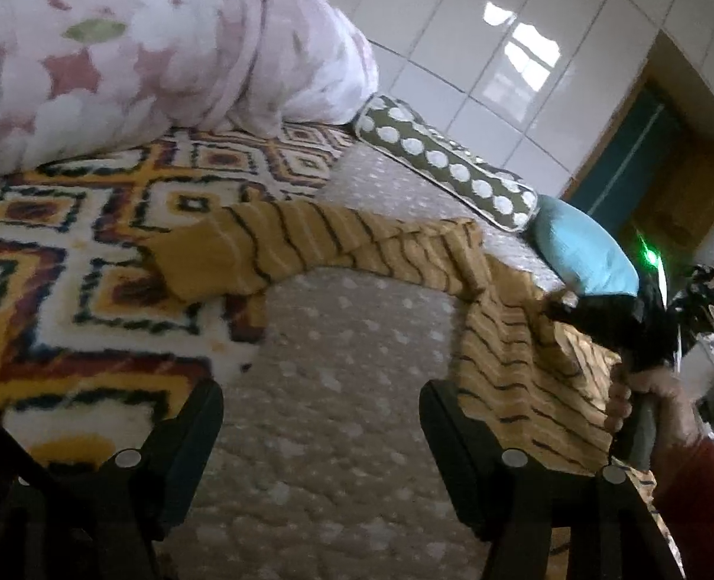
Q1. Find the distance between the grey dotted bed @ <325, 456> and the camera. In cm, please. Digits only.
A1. 17.2

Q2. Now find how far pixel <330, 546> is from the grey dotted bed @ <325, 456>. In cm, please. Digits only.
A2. 4.8

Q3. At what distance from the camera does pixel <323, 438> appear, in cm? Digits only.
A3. 18.0

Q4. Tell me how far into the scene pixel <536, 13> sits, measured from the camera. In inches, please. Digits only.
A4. 58.5

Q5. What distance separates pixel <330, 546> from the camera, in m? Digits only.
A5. 0.137

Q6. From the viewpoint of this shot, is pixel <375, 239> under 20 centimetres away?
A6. no

